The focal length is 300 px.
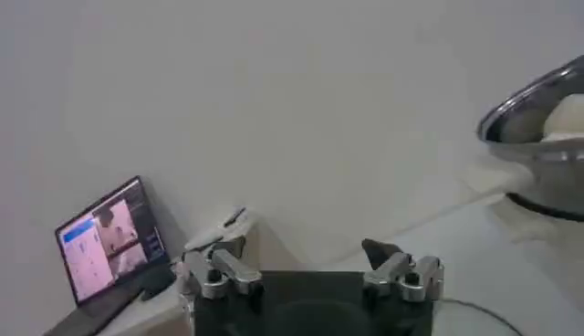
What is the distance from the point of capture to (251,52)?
2.213 ft

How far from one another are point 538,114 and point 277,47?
48.4cm

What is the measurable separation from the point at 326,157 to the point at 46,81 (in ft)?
2.558

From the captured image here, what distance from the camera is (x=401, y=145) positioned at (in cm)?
65.6

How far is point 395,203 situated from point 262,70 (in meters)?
0.429

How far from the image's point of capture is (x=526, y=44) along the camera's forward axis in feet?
1.806

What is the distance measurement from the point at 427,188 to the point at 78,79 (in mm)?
915

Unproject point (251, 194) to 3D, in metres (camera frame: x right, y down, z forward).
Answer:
(-0.098, 0.067, 0.765)

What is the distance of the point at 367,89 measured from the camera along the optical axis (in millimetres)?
640

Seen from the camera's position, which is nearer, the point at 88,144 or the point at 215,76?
the point at 215,76

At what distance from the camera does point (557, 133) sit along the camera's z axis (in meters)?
0.345

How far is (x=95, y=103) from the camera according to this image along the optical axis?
2.610ft

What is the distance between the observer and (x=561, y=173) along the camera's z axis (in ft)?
0.788

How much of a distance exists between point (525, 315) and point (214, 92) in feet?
2.252

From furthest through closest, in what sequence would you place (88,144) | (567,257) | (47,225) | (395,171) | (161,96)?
(47,225), (88,144), (161,96), (395,171), (567,257)

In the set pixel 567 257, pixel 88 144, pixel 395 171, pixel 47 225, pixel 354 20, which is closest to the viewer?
pixel 567 257

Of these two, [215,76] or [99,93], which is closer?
[215,76]

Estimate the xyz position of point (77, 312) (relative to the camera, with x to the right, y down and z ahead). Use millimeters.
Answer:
(-579, 392, 812)

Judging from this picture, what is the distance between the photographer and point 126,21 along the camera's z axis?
2.365 feet

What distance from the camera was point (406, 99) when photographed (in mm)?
628

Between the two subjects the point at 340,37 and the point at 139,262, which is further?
the point at 139,262

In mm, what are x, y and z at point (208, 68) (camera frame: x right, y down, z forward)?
(-192, -236, 706)

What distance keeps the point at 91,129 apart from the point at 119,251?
344 millimetres
